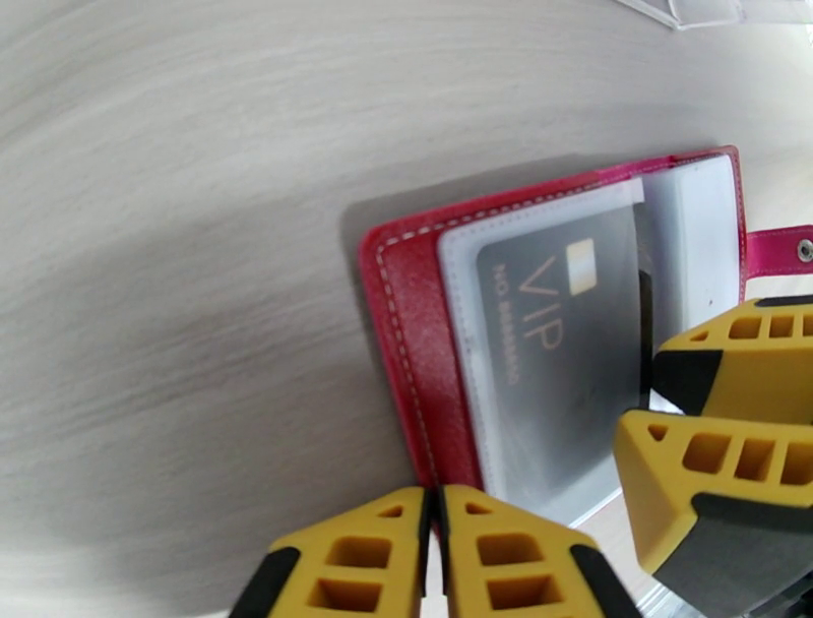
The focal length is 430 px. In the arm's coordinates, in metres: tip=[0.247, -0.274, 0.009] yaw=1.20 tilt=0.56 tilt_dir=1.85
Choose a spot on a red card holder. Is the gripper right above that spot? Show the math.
Red card holder: at (401, 277)
Spot straight below the gripper: (425, 510)
Offset right in the picture ≈ -0.009 m
Offset up in the picture ≈ 0.056 m
Picture right, in the arm's axes = (cos(yaw), sin(yaw)) = (cos(1.20), sin(1.20)) = (0.362, 0.932)
Picture up, in the arm's axes = (-sin(yaw), cos(yaw)) = (-0.932, 0.362)
Move = offset right × picture right + offset up × picture up = -0.009 × (0.362, 0.932) + 0.056 × (-0.932, 0.362) = (-0.055, 0.012) m
Target = tip + move = (0.247, -0.274) + (-0.055, 0.012) = (0.192, -0.262) m
Distance to move = √((-0.055)² + 0.012²) = 0.056 m
Lined up (within 0.02 m)? 0.056 ≥ 0.02, so no
